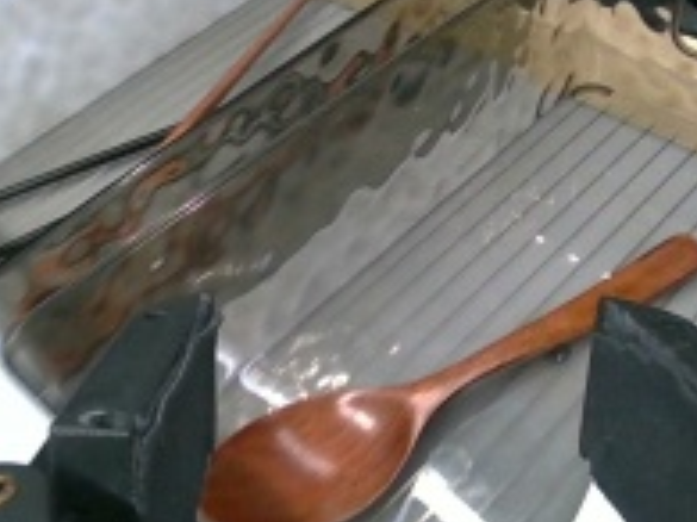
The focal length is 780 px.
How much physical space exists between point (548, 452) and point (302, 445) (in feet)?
0.238

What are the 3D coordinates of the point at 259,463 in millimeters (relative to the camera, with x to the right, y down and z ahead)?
(-25, 57, 216)

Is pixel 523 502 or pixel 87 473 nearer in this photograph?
pixel 87 473

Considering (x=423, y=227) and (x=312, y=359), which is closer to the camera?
(x=312, y=359)

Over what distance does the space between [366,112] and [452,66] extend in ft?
0.133

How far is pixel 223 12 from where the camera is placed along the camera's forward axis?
1.349 feet

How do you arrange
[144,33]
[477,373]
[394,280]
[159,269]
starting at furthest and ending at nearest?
[144,33]
[394,280]
[477,373]
[159,269]

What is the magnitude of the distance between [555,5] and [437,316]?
127 mm

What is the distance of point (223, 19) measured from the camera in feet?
1.350

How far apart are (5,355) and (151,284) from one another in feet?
0.145

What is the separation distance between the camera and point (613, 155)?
12.19 inches

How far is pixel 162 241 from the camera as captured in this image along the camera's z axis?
206 mm

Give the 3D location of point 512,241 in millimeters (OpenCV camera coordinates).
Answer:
(59, -7, 285)

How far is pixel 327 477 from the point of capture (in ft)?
0.704

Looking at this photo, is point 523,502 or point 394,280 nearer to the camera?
point 523,502

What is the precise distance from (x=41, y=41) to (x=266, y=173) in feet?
0.590

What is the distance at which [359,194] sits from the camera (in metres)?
0.263

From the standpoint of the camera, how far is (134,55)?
382 mm

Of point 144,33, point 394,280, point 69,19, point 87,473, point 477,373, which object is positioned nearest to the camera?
point 87,473

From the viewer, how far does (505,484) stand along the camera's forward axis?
0.223m

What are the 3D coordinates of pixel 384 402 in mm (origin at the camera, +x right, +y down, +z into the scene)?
(10, 42, 228)

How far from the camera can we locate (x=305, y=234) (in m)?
0.252

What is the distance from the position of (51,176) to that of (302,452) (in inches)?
7.43
